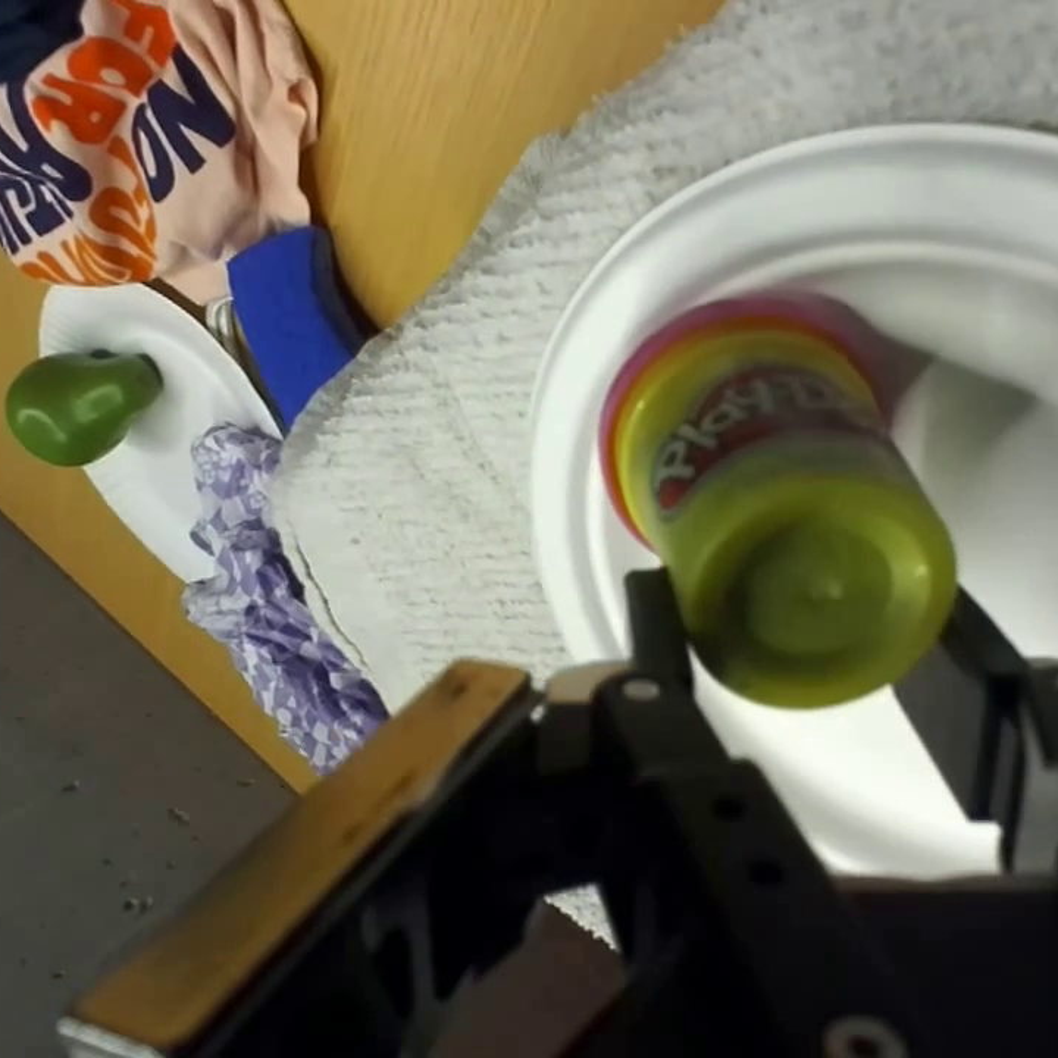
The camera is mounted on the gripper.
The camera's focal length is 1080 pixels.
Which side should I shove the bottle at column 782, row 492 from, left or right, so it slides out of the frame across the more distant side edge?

right

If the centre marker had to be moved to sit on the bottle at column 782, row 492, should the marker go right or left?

right

